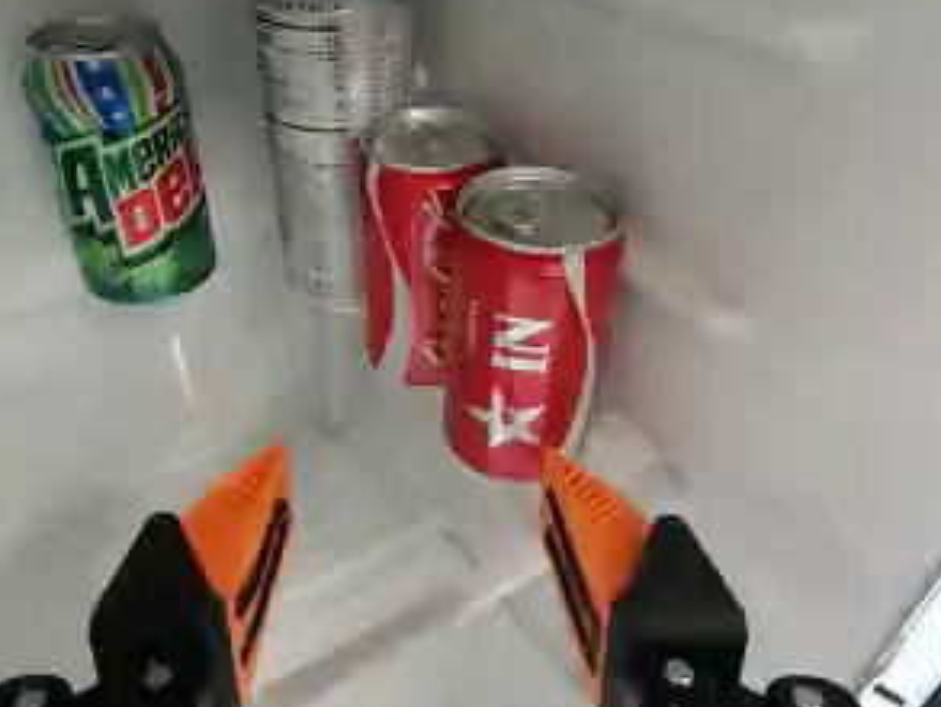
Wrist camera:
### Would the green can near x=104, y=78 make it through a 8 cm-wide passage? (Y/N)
Y

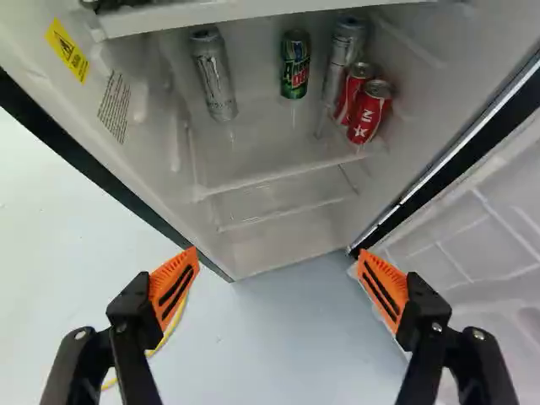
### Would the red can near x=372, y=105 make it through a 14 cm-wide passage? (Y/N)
Y

